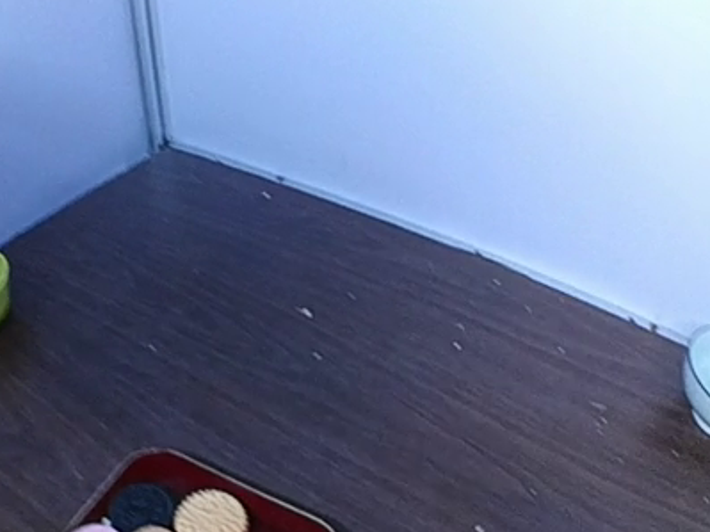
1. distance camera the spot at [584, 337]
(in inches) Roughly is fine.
about 21 inches
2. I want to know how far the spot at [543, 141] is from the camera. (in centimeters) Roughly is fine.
about 56 centimeters
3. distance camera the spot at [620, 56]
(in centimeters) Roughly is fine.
about 48 centimeters
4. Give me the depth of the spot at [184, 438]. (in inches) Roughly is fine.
about 17 inches
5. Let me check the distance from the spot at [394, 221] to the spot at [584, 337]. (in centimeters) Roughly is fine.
about 25 centimeters
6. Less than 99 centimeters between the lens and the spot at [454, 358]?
yes
